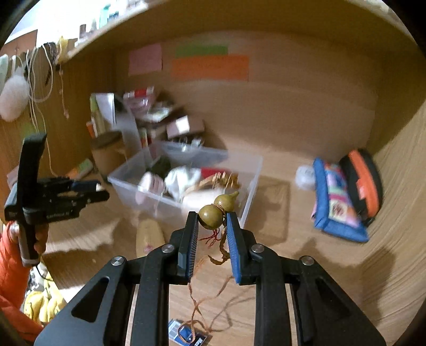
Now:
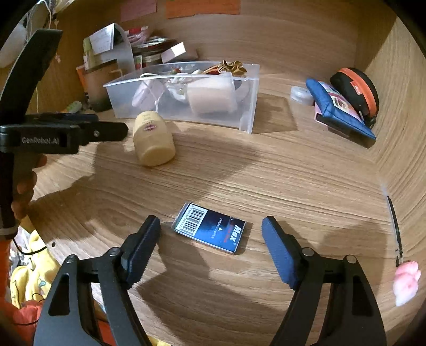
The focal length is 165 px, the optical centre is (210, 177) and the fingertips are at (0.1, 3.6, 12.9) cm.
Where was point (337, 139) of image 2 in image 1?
[327, 242]
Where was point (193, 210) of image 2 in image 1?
[176, 324]
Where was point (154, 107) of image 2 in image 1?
[154, 211]
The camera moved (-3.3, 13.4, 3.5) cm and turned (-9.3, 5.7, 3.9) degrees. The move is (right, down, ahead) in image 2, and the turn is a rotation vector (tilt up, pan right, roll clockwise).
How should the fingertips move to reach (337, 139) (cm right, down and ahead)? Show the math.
In image 1: (327, 242)
Lens distortion: too large to triangulate
Estimated depth ≈ 22.4 cm
Right of the camera ≈ 22.7 cm
Down from the camera ≈ -6.8 cm
From the fingertips = (right, down, depth) − fingertips = (22.7, -6.8, 22.4) − (0.1, 3.6, 12.9) = (22.6, -10.4, 9.5) cm
Between the fingers? no
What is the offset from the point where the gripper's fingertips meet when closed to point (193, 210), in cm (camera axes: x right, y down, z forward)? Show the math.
In image 1: (176, 324)
Lens distortion: too large to triangulate
Estimated depth ≈ 12.5 cm
Right of the camera = (x − centre x) × depth ÷ focal length = (193 − 210) × 12.5 ÷ 165 = -1.3 cm
Down from the camera = (y − centre y) × depth ÷ focal length = (210 − 177) × 12.5 ÷ 165 = 2.5 cm
From the fingertips = (right, down, depth) − fingertips = (-1.3, 2.5, 12.5) − (0.1, 3.6, 12.9) = (-1.4, -1.1, -0.4) cm
Between the fingers? maybe
